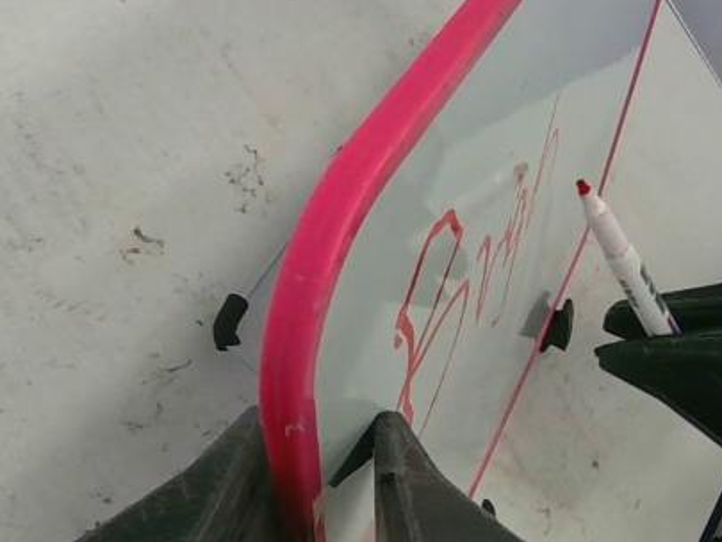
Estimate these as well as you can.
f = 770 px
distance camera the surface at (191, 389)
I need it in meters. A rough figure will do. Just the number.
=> 0.33
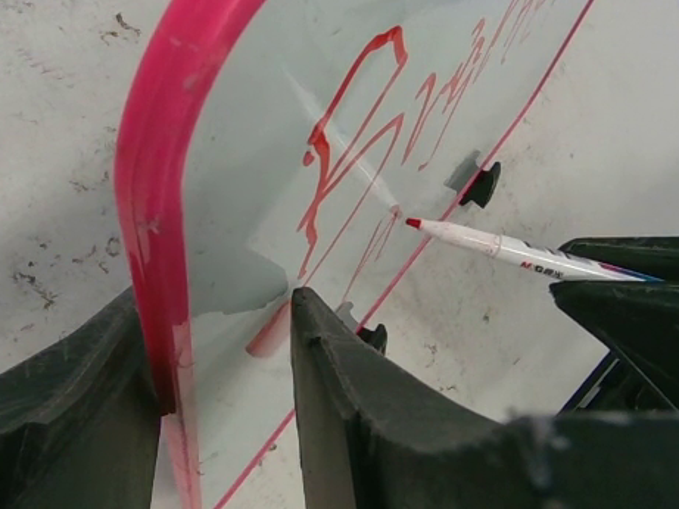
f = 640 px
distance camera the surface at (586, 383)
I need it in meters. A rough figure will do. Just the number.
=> 0.52
